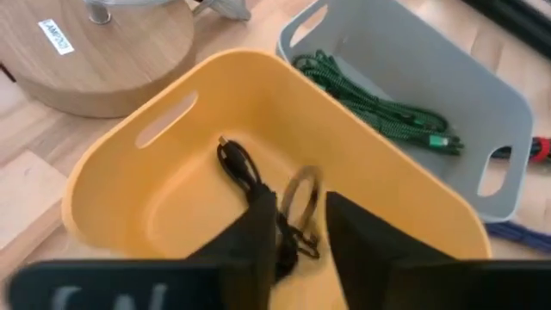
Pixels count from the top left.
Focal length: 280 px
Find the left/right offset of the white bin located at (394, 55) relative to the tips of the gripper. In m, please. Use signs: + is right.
0.103
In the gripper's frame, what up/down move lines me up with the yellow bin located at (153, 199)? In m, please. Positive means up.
-0.036
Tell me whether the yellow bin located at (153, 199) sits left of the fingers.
yes
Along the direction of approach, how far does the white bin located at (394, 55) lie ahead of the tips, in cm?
19.1
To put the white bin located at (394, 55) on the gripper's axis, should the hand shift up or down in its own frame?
up
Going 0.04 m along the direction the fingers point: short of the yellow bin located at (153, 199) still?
yes
